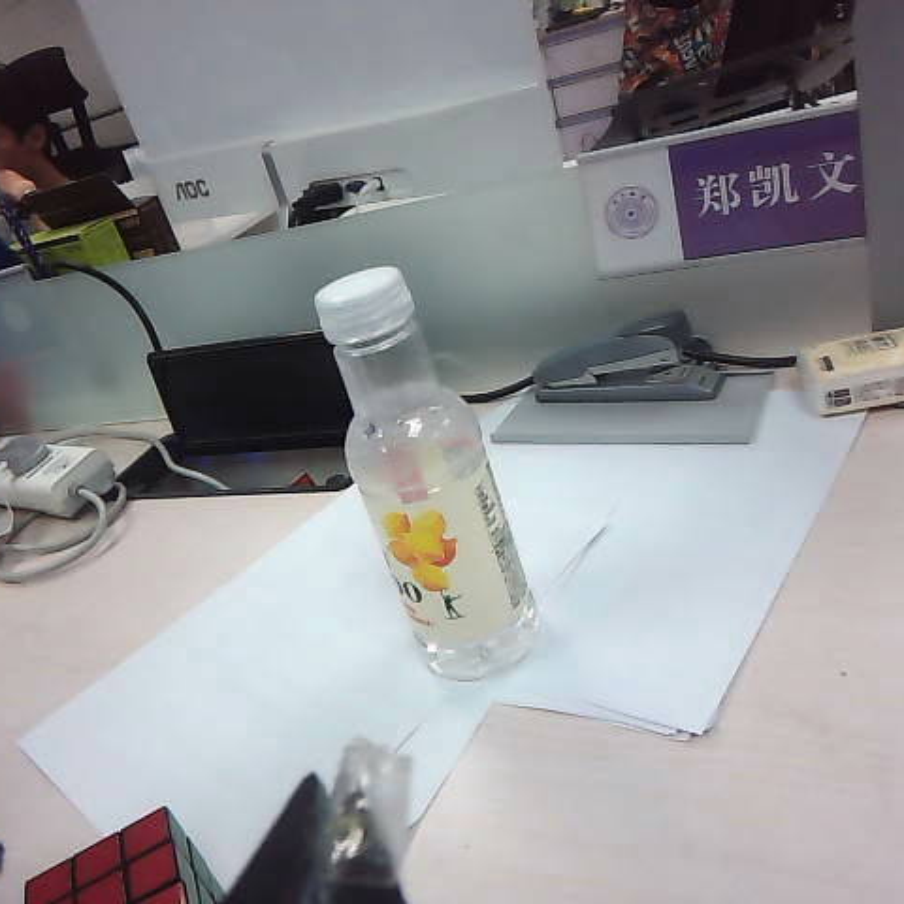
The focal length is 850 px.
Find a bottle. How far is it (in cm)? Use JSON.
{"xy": [417, 451], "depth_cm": 37.3}
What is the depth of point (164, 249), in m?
1.137
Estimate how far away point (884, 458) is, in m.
0.482
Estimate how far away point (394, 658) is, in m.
0.458
